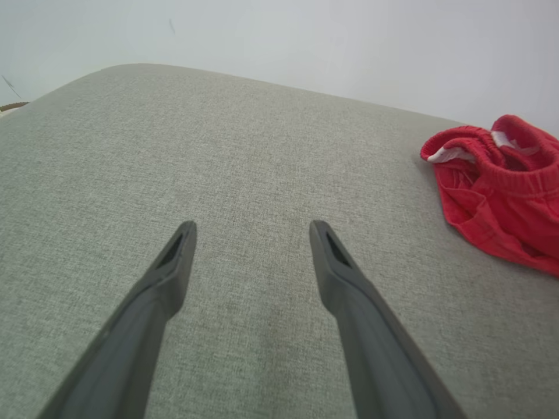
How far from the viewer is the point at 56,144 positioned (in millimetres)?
207

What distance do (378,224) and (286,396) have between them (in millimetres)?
125

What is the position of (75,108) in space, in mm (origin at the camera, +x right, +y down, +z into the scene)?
(-195, -98, 256)

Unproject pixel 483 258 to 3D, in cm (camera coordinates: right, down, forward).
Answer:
(13.4, 3.3, 19.7)

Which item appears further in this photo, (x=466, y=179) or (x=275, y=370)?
(x=466, y=179)

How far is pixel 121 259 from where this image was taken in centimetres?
14.8

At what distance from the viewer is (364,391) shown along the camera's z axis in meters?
0.064

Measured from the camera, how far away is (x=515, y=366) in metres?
0.149

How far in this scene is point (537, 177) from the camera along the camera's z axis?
0.596ft

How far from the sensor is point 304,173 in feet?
0.745

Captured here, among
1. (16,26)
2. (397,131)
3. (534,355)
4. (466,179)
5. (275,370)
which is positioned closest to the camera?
(275,370)

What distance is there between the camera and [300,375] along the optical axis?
0.427 feet

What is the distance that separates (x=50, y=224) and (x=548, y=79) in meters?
0.760

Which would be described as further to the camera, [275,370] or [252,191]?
[252,191]

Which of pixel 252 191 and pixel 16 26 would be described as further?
pixel 16 26

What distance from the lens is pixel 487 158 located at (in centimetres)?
21.4

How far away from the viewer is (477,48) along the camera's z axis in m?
0.521

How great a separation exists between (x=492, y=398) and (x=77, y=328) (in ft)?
0.662

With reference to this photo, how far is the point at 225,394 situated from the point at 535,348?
16.9 cm

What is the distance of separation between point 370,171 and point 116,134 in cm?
21.3

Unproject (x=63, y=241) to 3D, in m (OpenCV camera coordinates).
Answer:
(-0.123, 0.018, 0.148)

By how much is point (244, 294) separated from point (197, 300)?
0.99 inches

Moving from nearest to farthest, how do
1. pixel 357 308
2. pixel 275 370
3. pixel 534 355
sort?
pixel 357 308
pixel 275 370
pixel 534 355
